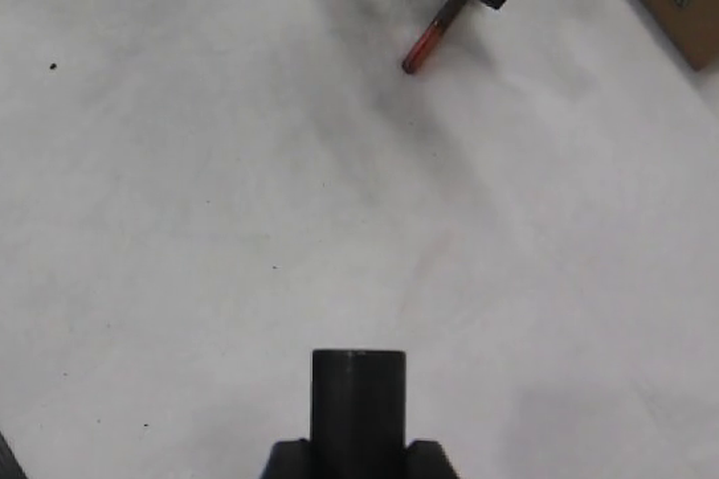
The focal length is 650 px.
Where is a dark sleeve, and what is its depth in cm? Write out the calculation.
Position in the image: (358, 398)
Endpoints: (310, 448), (404, 449)
Size in pixels = sqrt((404 - 310)**2 + (449 - 448)**2) = 94 px
Physical size ~ 1.6 cm
Distance = focal length * physical size / size in pixels = 650 * 1.6 / 94 = 11.1 cm
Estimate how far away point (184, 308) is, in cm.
34.9
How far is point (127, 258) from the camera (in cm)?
34.8
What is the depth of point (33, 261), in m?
0.342
